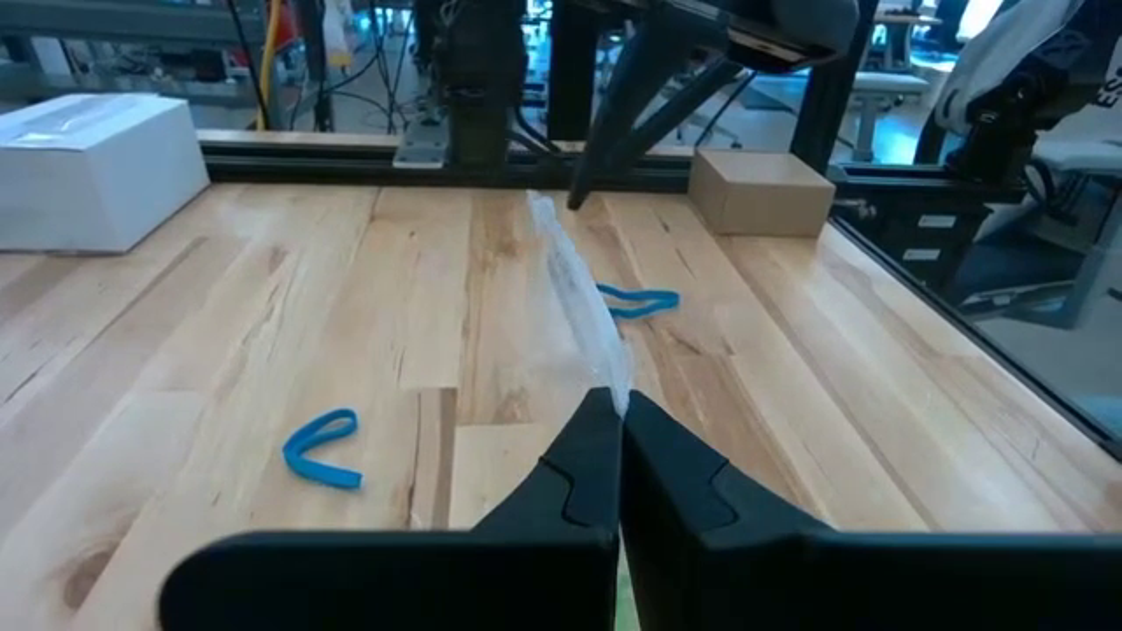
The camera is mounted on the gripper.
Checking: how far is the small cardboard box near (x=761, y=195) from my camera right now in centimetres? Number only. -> 52
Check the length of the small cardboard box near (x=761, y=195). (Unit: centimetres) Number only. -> 14
